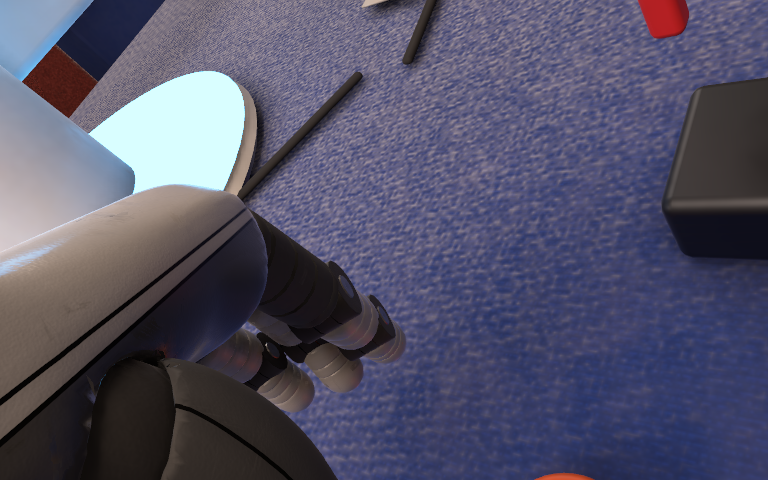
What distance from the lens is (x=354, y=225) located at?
1.792 ft

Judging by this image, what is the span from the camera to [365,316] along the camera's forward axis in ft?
0.79

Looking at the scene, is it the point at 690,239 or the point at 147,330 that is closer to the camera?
the point at 147,330

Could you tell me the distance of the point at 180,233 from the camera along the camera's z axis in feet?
0.43

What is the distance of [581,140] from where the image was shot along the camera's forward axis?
0.45 metres

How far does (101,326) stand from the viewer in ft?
0.33

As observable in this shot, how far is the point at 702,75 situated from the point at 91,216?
1.365ft

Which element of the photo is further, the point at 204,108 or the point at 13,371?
the point at 204,108

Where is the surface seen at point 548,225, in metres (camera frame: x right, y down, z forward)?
(0.109, -0.010, 0.424)

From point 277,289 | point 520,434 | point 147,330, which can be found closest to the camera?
point 147,330

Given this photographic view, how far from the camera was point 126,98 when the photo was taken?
118.7cm

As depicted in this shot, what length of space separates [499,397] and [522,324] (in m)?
0.05

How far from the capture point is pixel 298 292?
0.653 ft

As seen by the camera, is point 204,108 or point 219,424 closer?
point 219,424

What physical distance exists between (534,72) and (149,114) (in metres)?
0.62

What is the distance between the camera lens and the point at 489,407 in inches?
14.46

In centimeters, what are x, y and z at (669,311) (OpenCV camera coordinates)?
(15.2, 3.8, 34.0)

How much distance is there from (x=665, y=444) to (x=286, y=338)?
0.19 meters

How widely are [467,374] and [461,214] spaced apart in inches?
5.31

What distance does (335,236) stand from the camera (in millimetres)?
552

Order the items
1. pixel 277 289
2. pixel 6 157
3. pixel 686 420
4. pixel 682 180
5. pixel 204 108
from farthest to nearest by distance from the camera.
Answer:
pixel 204 108
pixel 6 157
pixel 682 180
pixel 686 420
pixel 277 289

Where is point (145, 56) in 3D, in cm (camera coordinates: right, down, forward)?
(-48.3, -37.2, 129.3)

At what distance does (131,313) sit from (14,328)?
0.02m
